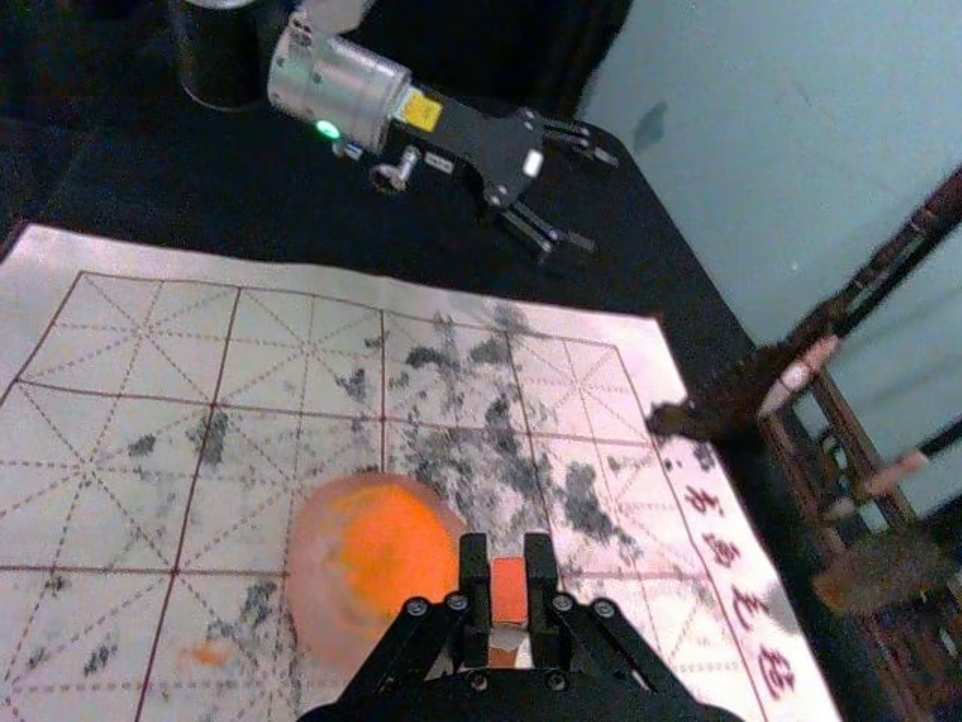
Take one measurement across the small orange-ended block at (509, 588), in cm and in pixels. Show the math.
True size: about 1.6 cm
Opposite edges: (509, 558), (509, 623)
Size in the image = 623 - 558 = 65 px
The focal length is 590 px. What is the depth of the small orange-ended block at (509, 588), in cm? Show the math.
Depth = focal length * true size / size in the image = 590 * 1.6 / 65 = 14.5 cm
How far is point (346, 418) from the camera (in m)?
0.362
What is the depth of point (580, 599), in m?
0.322
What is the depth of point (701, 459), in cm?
42.9
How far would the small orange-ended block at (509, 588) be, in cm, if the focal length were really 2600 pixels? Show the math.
Depth = focal length * true size / size in the image = 2600 * 1.6 / 65 = 64.0 cm
